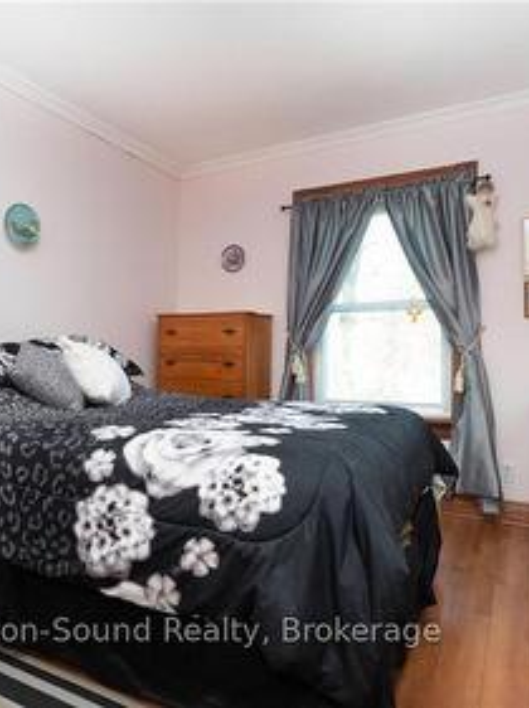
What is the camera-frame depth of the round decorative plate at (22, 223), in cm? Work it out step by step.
Opposite edges: (21, 202), (21, 250)
Real size parallel to the image plane ≈ 27.8 cm
Size in the image = 250 - 202 = 48 px
Focal length ≈ 560 px
Distance from the camera = focal length * real size / size in the image = 560 * 27.8 / 48 = 324.3 cm
